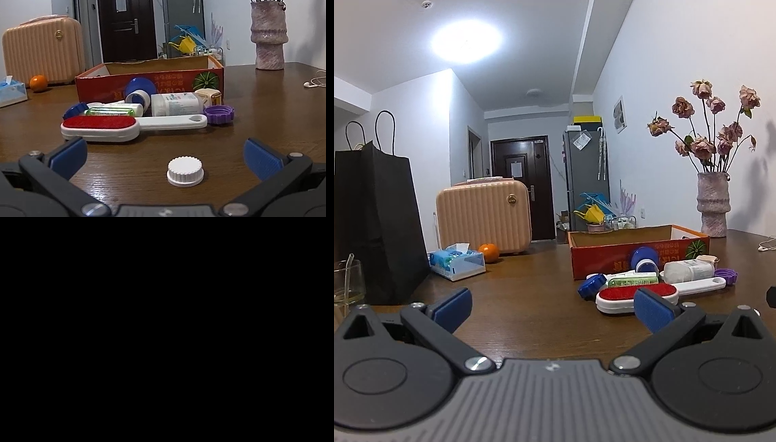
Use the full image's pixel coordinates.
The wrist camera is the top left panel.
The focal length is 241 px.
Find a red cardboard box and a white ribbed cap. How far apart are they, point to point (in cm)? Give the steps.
Red cardboard box: pixel (169, 83), depth ≈ 50.6 cm
White ribbed cap: pixel (185, 171), depth ≈ 24.0 cm
Offset across the image ≈ 9.2 cm
Depth offset = 50.6 - 24.0 = 26.6 cm
Total distance = √(offset across the image² + depth offset²) = √(9.2² + 26.6²) = 28.1 cm
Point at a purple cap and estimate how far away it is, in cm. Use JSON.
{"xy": [220, 113], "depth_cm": 38.3}
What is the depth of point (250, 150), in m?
0.119
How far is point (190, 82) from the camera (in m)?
0.503
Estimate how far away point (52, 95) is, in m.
0.673
